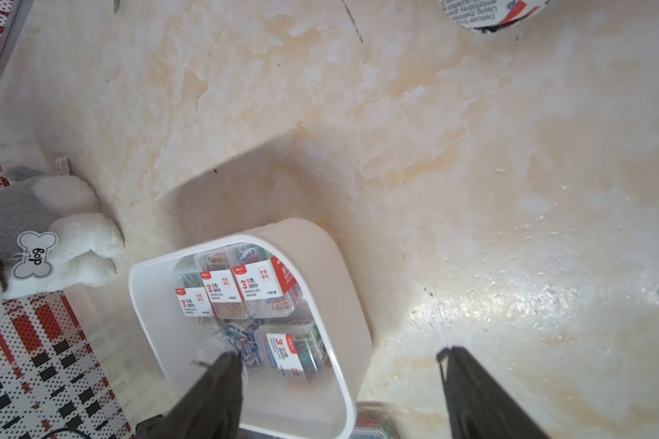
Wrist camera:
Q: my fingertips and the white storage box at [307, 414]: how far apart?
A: 8.1 in, roughly.
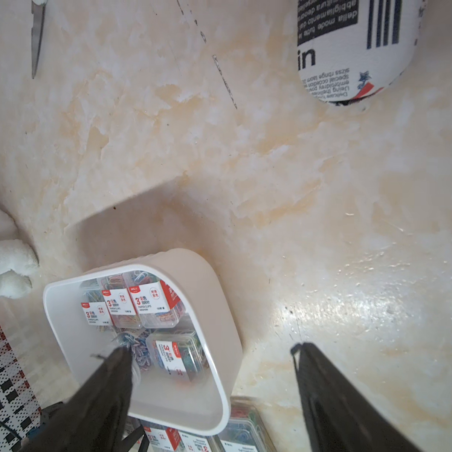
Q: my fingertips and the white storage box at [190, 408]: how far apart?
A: 8.3 in, roughly.
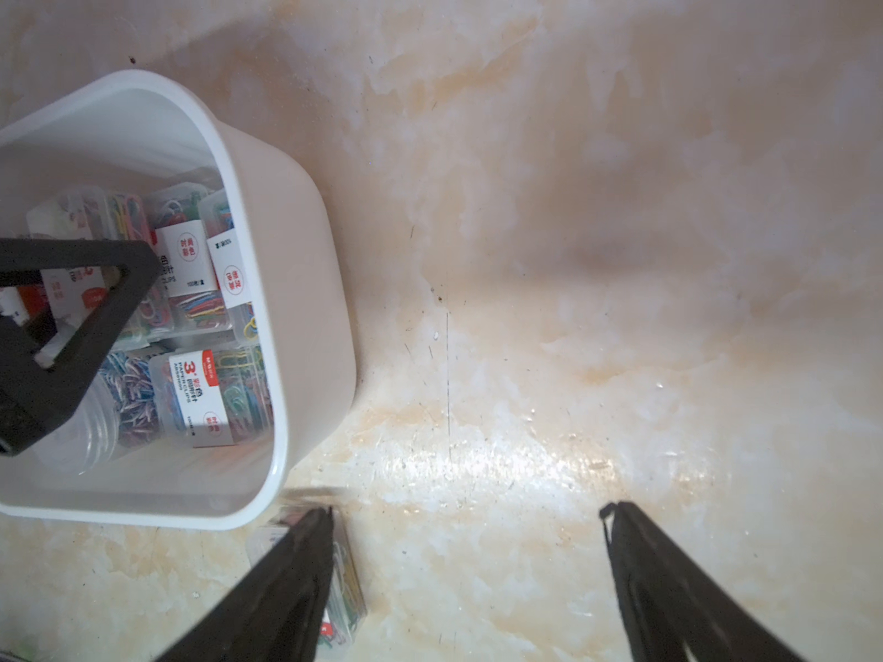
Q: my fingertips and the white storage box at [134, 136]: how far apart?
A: 8.0 in, roughly.
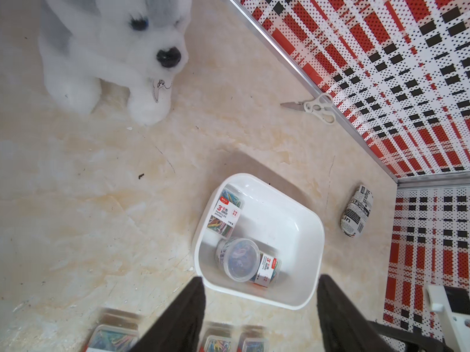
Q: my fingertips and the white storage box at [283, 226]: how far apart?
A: 13.1 in, roughly.
